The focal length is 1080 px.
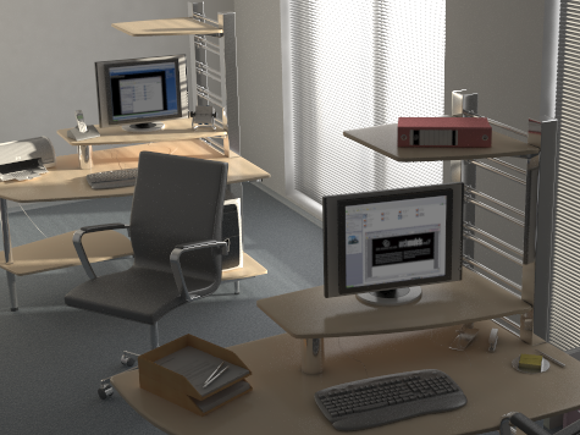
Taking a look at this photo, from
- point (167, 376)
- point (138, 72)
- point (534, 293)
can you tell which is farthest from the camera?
point (138, 72)

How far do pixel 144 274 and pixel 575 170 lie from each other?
6.88ft

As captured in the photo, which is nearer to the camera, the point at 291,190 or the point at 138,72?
the point at 138,72

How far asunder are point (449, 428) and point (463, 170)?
1122 mm

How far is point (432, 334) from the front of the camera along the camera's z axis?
4.00 meters

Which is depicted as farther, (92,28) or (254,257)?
(92,28)

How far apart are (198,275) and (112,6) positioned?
122 inches

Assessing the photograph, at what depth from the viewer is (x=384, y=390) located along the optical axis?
3569mm

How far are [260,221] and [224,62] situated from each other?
1.59 m

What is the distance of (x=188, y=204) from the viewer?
16.8 feet

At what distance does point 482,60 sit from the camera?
5.30 m

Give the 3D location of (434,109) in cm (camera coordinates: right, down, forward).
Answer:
(80, -60, 594)

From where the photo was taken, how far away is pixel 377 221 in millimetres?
3784

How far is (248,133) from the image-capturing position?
8.18 metres

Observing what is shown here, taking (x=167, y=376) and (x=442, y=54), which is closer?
(x=167, y=376)

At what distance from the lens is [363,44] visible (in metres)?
6.52

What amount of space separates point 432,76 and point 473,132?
2.26 m

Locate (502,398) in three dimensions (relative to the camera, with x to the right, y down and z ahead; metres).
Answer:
(0.70, 0.59, 3.53)

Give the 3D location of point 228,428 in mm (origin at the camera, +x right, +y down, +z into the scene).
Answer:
(-188, 656, 3427)

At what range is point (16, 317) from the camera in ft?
19.8

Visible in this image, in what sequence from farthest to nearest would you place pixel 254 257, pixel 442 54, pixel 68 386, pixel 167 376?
1. pixel 254 257
2. pixel 442 54
3. pixel 68 386
4. pixel 167 376

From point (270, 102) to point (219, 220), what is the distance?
9.07 ft

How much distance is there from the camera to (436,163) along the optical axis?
6003 mm
